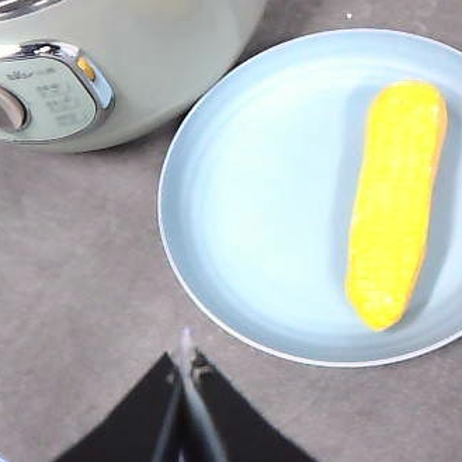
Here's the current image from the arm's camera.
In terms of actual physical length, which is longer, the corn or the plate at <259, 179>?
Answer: The plate
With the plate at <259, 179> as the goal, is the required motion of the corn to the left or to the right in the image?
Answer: Left
